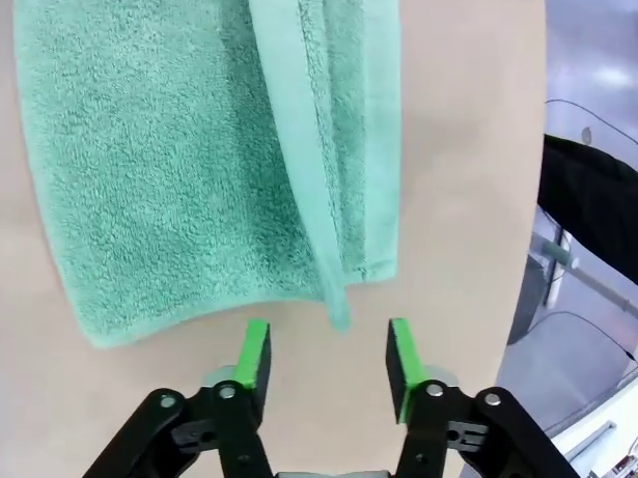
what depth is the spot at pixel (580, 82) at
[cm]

About 122.3 centimeters.

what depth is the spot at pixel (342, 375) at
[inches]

About 9.0 inches.

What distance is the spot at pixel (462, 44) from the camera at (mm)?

About 169 millimeters.

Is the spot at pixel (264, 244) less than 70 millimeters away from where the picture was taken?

No.

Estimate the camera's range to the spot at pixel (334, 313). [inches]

About 8.0 inches.

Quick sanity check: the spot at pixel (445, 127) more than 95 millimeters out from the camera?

Yes.

